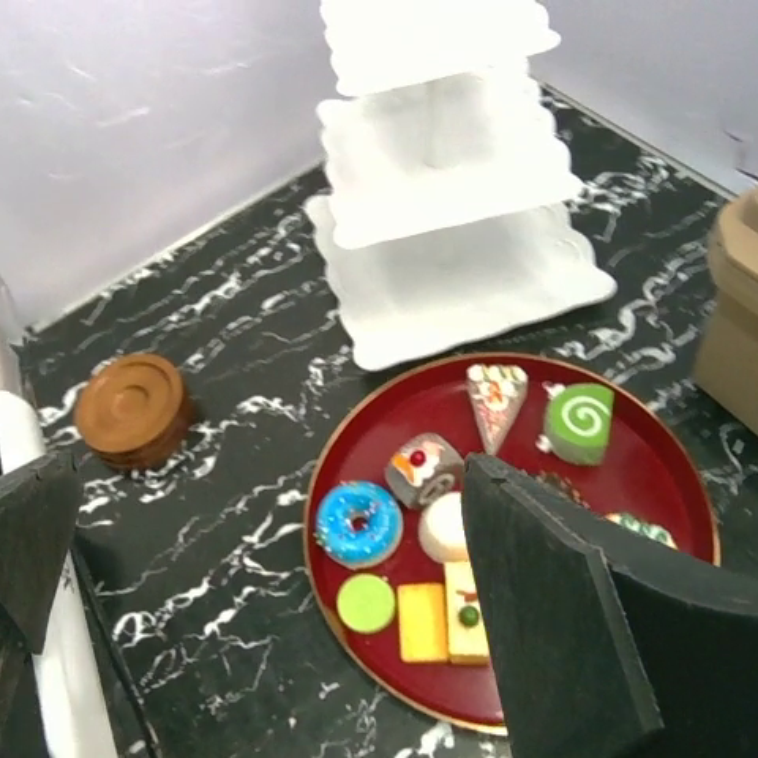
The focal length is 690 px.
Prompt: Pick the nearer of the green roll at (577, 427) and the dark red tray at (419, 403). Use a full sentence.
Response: Of the dark red tray at (419, 403) and the green roll at (577, 427), the one nearer the lens is the green roll.

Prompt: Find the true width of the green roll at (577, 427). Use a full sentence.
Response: A gripper closing on the green roll at (577, 427) needs an opening of about 4.8 centimeters.

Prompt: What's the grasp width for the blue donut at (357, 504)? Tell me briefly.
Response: Width-wise, the blue donut at (357, 504) comes in at 6.7 centimeters.

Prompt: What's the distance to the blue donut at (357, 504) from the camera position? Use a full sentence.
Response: The camera is separated from the blue donut at (357, 504) by 54.7 centimeters.

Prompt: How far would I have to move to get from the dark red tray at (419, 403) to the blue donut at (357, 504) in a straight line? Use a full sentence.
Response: The estimated distance from the blue donut at (357, 504) to the dark red tray at (419, 403) is 12.0 centimeters.

